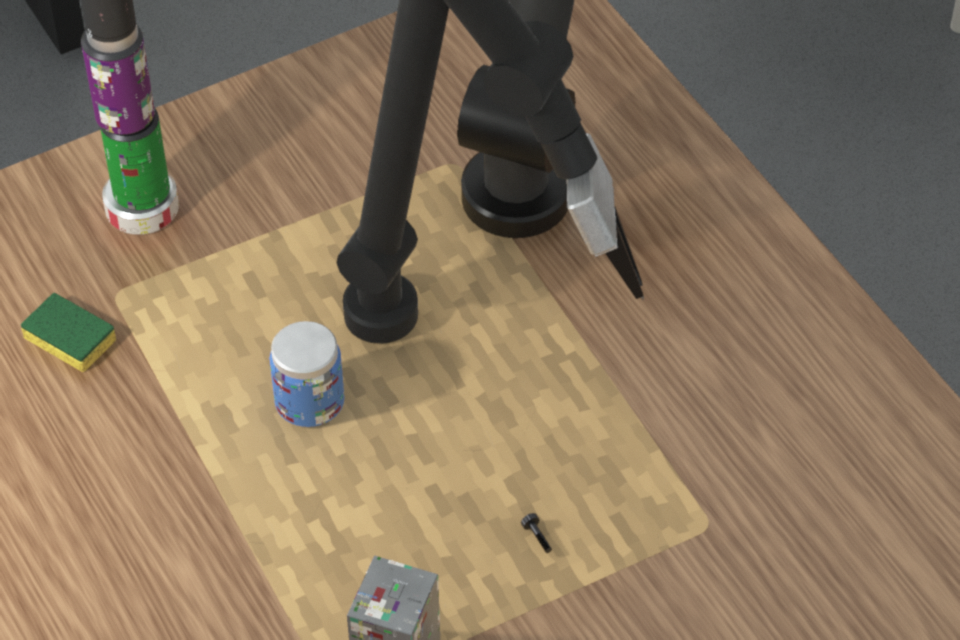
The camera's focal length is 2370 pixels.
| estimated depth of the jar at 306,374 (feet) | 8.2 |
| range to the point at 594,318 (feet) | 8.7 |
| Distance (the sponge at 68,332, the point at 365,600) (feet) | 1.8 |
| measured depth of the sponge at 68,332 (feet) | 8.6 |
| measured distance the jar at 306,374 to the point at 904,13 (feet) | 5.7 |
